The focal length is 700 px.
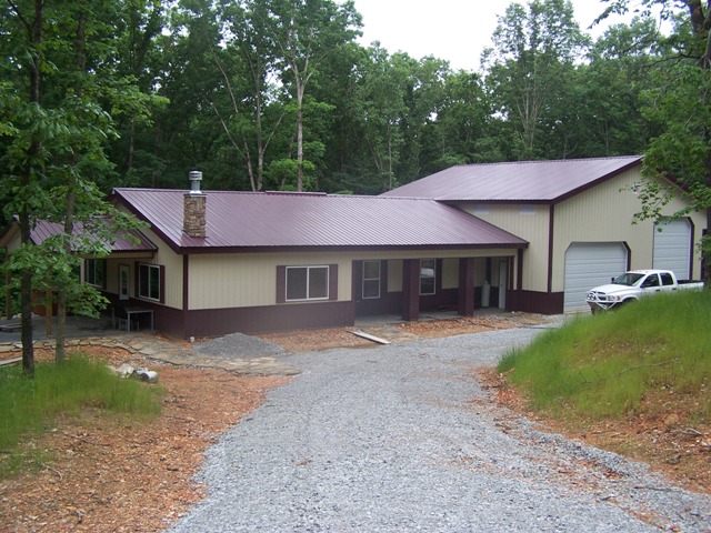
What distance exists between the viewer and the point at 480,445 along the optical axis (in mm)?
8680

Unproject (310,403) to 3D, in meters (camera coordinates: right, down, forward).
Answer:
(-0.74, 2.25, 11.38)

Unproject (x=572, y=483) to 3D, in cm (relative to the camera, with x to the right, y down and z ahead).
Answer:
(225, 225, 720)

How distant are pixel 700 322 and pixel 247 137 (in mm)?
31628

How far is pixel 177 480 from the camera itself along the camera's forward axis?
7359 millimetres

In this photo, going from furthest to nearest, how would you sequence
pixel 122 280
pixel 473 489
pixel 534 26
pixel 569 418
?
pixel 534 26
pixel 122 280
pixel 569 418
pixel 473 489

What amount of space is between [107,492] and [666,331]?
8636 mm

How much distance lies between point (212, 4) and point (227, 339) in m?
25.5

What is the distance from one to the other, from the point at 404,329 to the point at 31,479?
15.5 m

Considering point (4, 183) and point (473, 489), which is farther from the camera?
point (4, 183)

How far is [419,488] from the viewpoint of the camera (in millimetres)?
6965

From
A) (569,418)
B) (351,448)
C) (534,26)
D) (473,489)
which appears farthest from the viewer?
(534,26)

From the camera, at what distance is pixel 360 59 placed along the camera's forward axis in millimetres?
44094

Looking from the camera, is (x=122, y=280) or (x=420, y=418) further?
(x=122, y=280)

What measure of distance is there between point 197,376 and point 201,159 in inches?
1194

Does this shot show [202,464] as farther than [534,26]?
No

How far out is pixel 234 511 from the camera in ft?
21.0

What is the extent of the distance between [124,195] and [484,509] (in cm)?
1713

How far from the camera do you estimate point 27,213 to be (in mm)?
9742

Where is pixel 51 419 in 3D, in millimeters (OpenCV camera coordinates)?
(-3741, 1881, 8562)

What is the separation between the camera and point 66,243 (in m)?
9.95

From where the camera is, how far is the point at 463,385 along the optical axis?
1305cm

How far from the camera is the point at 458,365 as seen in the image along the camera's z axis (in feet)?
50.5
